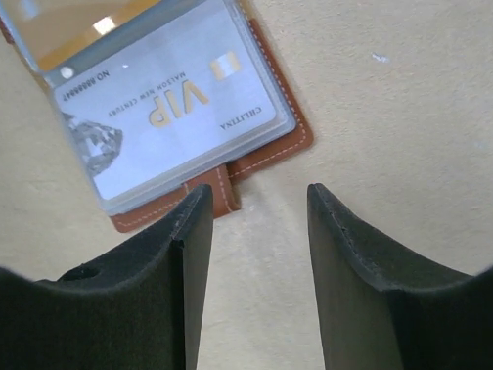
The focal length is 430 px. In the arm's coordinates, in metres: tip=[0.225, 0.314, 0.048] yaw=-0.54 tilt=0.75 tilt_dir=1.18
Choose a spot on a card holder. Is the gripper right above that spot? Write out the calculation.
Card holder: at (268, 156)
Spot straight below the gripper: (272, 168)
Error right in the picture ≈ -0.001 m
Error up in the picture ≈ 0.006 m
Picture right, in the arm's axes = (cos(yaw), sin(yaw)) = (cos(-0.54), sin(-0.54)) = (0.858, -0.514)
Picture up, in the arm's axes = (-sin(yaw), cos(yaw)) = (0.514, 0.858)
Move = error right × picture right + error up × picture up = -0.001 × (0.858, -0.514) + 0.006 × (0.514, 0.858) = (0.002, 0.006) m
Goal = tip + move = (0.225, 0.314) + (0.002, 0.006) = (0.227, 0.320) m
Distance to move = √(0.002² + 0.006²) = 0.006 m
Lined up (within 0.02 m)? 0.006 < 0.02, so yes
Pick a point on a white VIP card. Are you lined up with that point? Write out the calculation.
White VIP card: at (170, 104)
Spot straight below the gripper: (272, 168)
Error right in the picture ≈ -0.041 m
Error up in the picture ≈ 0.029 m
Picture right, in the arm's axes = (cos(yaw), sin(yaw)) = (cos(-0.54), sin(-0.54)) = (0.858, -0.514)
Picture up, in the arm's axes = (-sin(yaw), cos(yaw)) = (0.514, 0.858)
Move = error right × picture right + error up × picture up = -0.041 × (0.858, -0.514) + 0.029 × (0.514, 0.858) = (-0.020, 0.046) m
Goal = tip + move = (0.225, 0.314) + (-0.020, 0.046) = (0.205, 0.360) m
Distance to move = √((-0.020)² + 0.046²) = 0.050 m
Lined up (within 0.02 m)? 0.050 ≥ 0.02, so no
